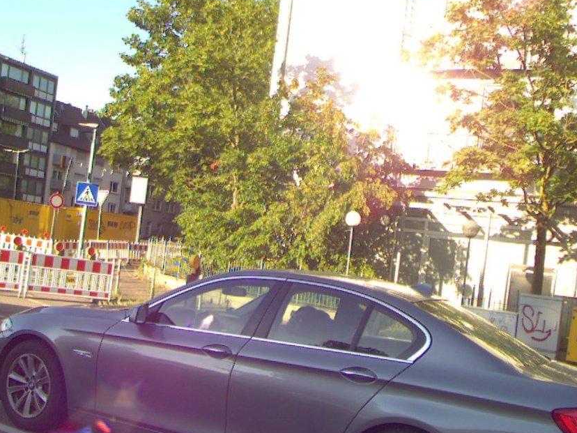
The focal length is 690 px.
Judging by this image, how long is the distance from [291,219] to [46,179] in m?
66.7

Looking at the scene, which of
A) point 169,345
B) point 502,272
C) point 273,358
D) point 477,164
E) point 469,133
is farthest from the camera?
point 502,272

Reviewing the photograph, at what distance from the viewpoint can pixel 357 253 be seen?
18.5 meters

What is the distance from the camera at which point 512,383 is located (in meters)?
3.71

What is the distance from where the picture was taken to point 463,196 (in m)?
19.8

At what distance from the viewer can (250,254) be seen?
18210 mm

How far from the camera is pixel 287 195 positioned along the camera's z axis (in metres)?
19.0

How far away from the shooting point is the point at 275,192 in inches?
764

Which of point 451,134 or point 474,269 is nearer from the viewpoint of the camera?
point 451,134

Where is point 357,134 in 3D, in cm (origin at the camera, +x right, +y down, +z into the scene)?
(209, -239, 2155)

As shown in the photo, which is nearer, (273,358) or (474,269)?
(273,358)

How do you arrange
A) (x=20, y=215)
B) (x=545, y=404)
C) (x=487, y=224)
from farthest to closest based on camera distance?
(x=20, y=215) > (x=487, y=224) > (x=545, y=404)

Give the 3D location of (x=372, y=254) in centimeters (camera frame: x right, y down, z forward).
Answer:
(251, 112, 2088)

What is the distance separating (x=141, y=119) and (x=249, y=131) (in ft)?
17.9

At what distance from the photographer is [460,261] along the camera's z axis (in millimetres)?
19760

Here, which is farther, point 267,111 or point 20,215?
point 20,215

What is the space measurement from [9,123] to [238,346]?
248 feet

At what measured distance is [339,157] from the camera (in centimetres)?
1815

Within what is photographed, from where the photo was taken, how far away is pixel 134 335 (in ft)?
15.4

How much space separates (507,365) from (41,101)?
79.4 metres

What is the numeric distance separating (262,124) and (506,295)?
7.63 meters

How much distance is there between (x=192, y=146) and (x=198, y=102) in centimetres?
140

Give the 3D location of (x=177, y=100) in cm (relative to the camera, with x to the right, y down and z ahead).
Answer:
(-352, -351, 2179)
